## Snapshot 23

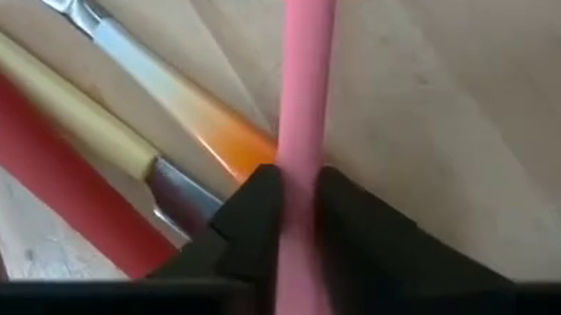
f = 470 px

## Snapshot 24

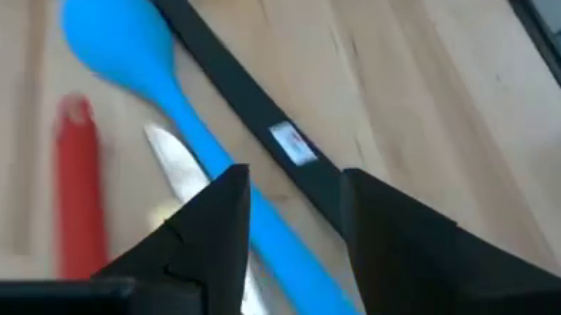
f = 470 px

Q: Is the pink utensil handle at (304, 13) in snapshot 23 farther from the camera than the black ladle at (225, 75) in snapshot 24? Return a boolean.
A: false
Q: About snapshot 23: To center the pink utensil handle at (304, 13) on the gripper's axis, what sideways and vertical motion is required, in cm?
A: 0.2 centimetres to the right / 3.7 centimetres up
